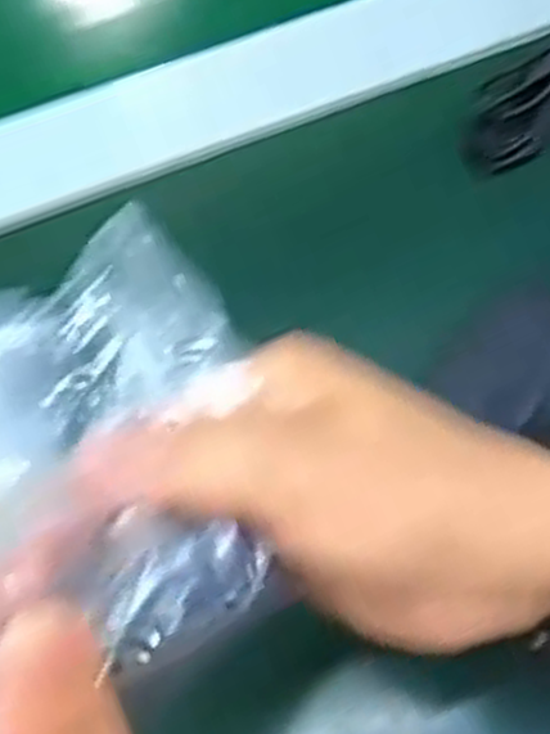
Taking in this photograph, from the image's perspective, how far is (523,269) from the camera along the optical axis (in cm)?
38.8

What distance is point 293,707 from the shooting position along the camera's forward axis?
388mm

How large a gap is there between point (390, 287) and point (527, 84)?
104 millimetres

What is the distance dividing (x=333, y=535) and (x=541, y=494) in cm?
5.0

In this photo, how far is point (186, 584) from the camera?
0.230 metres

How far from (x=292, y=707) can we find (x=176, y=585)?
7.02 inches

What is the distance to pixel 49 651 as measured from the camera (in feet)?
0.644

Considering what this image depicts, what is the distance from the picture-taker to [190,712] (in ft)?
1.252

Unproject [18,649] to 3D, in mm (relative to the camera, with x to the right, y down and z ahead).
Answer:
(-45, 50, 195)

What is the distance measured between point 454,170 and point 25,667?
28.2 centimetres

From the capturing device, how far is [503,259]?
1.290 ft

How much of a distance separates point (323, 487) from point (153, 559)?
0.040 m

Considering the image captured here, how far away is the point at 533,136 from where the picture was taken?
0.410 metres

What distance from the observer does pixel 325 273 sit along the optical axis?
408 millimetres

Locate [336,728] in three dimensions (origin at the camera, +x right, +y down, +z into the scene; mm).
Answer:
(24, 131, 388)

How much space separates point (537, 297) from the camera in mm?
382

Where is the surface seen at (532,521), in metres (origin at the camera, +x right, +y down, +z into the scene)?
(0.059, 0.035, 0.232)
